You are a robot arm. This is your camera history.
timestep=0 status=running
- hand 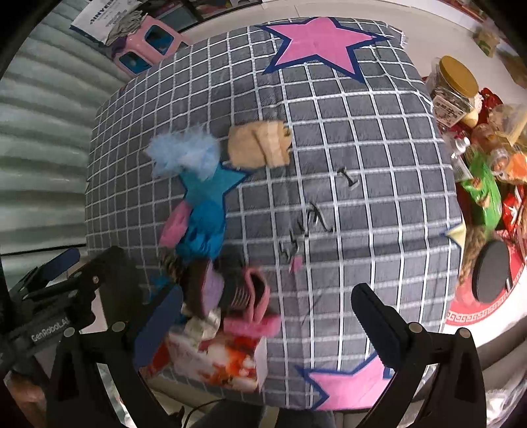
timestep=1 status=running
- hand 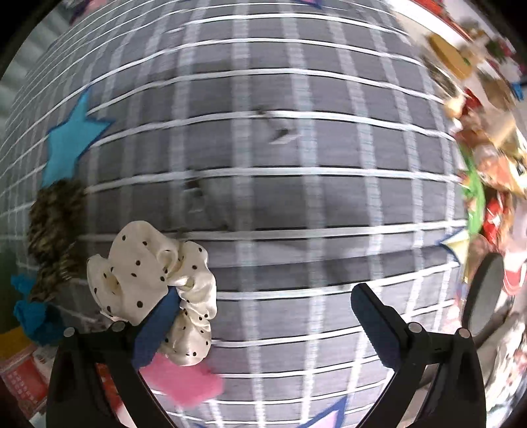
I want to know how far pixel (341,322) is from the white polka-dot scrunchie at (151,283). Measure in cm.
Around 13.4 centimetres, point to point.
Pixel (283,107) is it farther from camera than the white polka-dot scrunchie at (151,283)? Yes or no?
yes
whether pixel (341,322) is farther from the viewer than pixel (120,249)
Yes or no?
yes
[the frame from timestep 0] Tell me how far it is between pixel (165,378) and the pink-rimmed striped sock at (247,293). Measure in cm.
They're about 37.5 centimetres apart.
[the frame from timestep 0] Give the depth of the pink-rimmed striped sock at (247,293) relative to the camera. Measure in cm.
Estimated at 22.9 centimetres.
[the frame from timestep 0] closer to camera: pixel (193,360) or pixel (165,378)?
Closer: pixel (193,360)
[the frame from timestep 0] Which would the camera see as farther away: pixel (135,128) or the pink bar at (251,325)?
It's pixel (135,128).
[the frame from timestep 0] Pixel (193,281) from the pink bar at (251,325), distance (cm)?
Around 9.6 centimetres, point to point.
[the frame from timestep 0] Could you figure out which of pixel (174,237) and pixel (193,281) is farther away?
I'd go with pixel (174,237).
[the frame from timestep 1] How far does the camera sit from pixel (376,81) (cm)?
Looks like 12.4 centimetres.
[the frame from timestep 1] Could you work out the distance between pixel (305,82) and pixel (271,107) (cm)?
3.6 centimetres
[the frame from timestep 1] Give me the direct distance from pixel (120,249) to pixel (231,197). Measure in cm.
About 7.6 centimetres, straight-line.
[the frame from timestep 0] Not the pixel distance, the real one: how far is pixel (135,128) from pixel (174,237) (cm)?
About 29.2 centimetres, straight-line.
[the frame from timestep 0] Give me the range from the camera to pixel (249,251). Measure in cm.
It's roughly 27.8 centimetres from the lens.
